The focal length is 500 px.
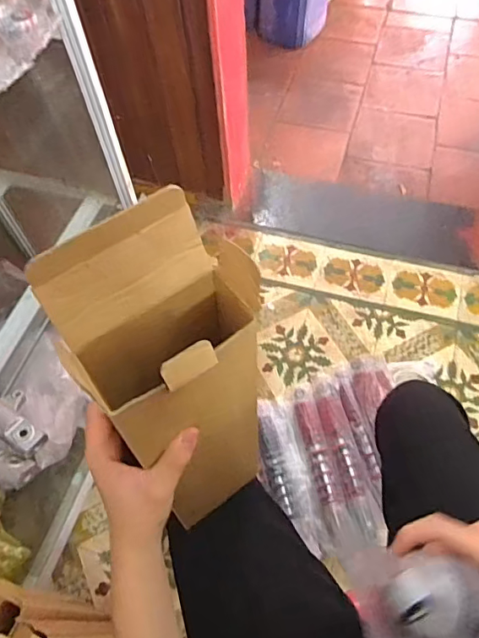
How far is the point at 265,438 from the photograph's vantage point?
1166 mm

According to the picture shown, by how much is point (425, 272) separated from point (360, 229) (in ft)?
0.79

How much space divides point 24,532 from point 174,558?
0.65 m

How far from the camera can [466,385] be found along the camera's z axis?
126.0 centimetres

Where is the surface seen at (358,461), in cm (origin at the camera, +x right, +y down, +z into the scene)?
(26.9, 32.1, 112.9)

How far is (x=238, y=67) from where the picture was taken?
1303 mm

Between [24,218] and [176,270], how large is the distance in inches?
39.93

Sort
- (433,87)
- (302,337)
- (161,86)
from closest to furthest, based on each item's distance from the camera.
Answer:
(161,86)
(302,337)
(433,87)

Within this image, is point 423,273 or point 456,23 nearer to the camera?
point 423,273

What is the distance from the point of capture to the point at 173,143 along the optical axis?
1.36 meters

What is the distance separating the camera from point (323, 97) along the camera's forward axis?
6.485ft

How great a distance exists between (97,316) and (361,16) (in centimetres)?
243.7

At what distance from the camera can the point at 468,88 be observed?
197.0 centimetres

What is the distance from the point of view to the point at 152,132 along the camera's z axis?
1350 mm

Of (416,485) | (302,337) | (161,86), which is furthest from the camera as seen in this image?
(302,337)

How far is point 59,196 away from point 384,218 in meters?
0.95

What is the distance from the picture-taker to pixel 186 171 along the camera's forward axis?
4.664 feet

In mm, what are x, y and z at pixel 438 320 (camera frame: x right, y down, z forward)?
(543, 3, 1363)

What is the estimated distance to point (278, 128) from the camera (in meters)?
1.88

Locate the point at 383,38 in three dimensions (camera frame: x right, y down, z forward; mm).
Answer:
(627, -1220, 2147)

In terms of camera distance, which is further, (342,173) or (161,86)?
(342,173)

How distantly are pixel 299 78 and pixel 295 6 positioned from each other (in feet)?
0.92

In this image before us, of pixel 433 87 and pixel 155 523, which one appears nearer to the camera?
pixel 155 523
